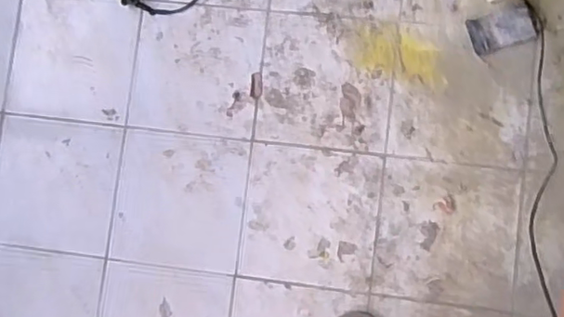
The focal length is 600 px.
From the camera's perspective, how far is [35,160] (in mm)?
1568

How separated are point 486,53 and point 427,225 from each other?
0.413 m

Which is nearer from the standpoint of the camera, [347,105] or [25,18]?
[347,105]

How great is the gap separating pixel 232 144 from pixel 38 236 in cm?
53.8

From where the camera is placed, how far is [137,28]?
149.9 cm

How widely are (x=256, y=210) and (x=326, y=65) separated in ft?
1.232

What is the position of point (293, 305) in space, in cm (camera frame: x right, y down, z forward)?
(3.0, 33.3, 142.3)

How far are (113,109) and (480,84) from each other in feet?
2.887

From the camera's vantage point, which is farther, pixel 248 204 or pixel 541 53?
pixel 248 204

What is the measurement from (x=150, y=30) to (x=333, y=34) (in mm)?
449

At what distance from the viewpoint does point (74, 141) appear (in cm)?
154.0

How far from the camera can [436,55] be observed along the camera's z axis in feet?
4.416

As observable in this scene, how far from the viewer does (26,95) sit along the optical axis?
158.2 centimetres

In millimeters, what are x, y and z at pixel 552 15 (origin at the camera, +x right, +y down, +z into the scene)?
(615, -324, 1294)

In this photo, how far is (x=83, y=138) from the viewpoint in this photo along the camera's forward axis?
1539 mm

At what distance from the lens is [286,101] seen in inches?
55.92

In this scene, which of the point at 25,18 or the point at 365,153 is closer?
the point at 365,153

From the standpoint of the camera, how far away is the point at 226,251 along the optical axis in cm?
145.2

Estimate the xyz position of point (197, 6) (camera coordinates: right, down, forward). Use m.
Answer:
(-0.203, -0.369, 1.458)

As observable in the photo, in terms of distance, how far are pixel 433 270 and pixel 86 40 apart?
3.310ft

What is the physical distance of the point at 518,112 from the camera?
1309 millimetres
